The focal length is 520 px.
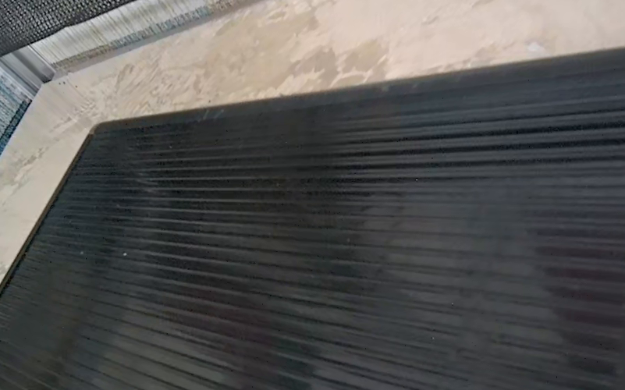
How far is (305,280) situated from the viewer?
0.18 m

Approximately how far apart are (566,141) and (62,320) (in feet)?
0.74

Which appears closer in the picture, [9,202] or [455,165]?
[455,165]

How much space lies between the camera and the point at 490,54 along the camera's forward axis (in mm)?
276

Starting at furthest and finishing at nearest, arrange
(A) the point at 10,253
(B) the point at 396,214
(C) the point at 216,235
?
(A) the point at 10,253 > (C) the point at 216,235 > (B) the point at 396,214

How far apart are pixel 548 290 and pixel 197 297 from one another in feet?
0.43

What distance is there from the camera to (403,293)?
161 mm

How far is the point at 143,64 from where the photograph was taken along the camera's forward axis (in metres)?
0.50

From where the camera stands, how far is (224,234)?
22.3cm

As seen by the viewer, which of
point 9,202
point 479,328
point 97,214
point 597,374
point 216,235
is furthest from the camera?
point 9,202

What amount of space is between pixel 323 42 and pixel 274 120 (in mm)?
126

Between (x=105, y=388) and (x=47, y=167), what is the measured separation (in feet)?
1.14

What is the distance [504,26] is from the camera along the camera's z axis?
28.2cm

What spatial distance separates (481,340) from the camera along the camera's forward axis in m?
0.14

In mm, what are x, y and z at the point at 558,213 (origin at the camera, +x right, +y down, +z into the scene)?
(68, 6, 151)

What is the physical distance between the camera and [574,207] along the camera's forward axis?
14.9cm

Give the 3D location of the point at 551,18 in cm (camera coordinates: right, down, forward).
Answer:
(11.1, -7.4, 26.9)

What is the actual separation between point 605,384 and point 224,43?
0.38 metres

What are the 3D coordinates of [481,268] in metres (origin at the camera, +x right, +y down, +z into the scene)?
(0.048, 0.021, 0.153)

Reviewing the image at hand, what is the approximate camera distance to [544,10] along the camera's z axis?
27.4 centimetres

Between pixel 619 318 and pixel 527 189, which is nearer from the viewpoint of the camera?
pixel 619 318

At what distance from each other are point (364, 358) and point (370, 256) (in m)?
0.03

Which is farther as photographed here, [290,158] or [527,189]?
[290,158]
